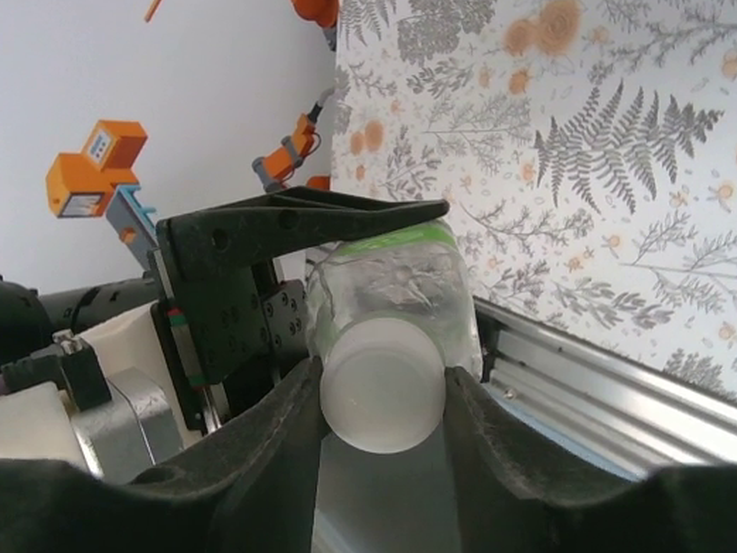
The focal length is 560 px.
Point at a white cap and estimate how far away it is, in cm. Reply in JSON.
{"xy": [382, 381], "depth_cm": 13.5}
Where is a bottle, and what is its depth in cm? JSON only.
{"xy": [374, 276], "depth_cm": 18.5}
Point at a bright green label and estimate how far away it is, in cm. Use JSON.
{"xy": [426, 232], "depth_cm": 22.3}
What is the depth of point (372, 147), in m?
0.701
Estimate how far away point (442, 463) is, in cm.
66.2
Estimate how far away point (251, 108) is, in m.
0.766
